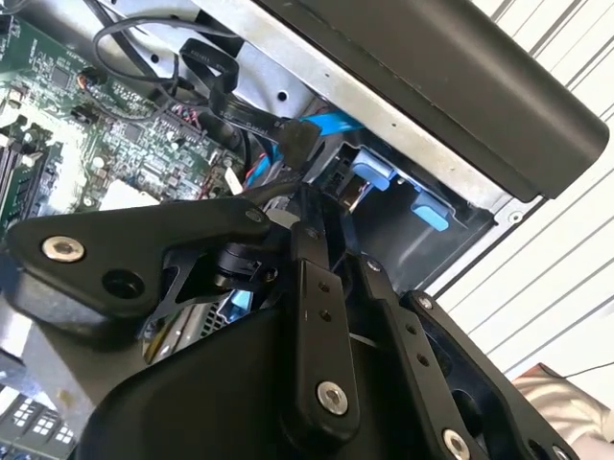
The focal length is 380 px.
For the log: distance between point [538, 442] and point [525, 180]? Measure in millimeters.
91 millimetres
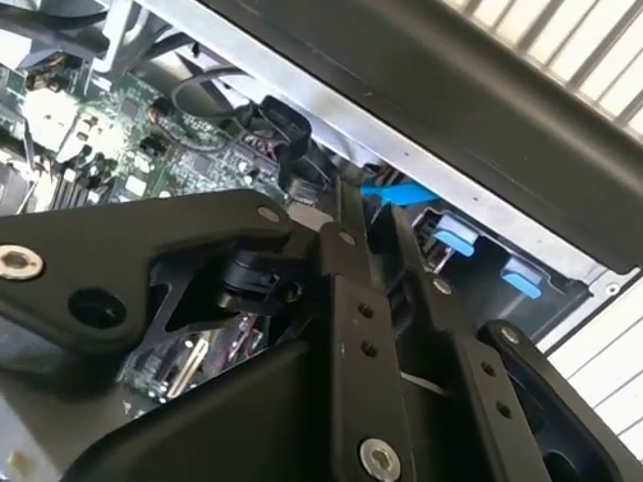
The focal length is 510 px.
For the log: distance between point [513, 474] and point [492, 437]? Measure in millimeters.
6 millimetres
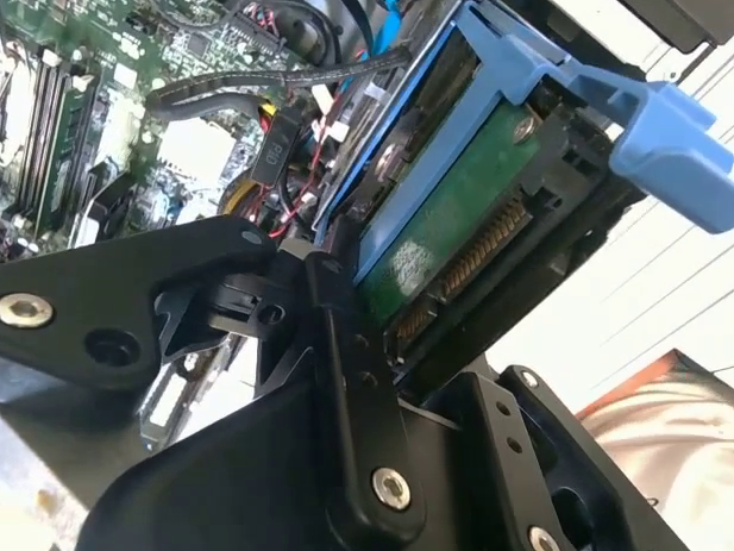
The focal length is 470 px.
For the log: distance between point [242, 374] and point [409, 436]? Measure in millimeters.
191 millimetres
